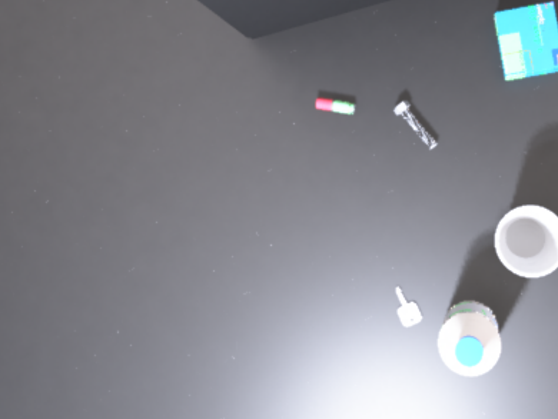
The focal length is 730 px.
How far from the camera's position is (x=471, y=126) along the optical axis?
90.7 cm

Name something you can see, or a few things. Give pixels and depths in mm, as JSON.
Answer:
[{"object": "cup", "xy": [531, 240], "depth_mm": 883}]

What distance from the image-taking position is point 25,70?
1.07 meters

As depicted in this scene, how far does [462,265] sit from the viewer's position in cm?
91.0

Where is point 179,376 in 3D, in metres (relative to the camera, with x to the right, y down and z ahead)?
(-0.126, 0.217, 1.008)

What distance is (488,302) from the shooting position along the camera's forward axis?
2.958ft

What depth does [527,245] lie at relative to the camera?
2.903 feet

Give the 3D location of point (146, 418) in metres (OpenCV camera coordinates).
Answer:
(-0.169, 0.271, 1.020)

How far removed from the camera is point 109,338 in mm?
1035

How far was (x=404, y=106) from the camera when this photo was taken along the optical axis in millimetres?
911

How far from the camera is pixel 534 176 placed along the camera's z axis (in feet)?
2.91
